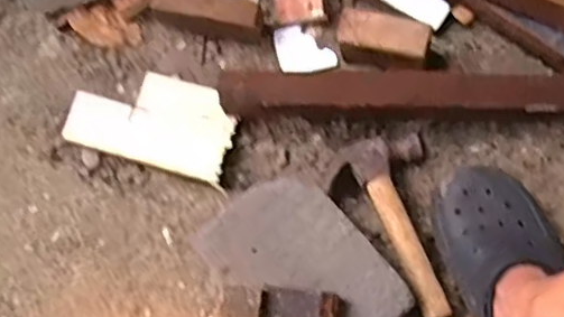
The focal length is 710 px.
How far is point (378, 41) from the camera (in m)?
0.746
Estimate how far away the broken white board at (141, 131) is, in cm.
79.2
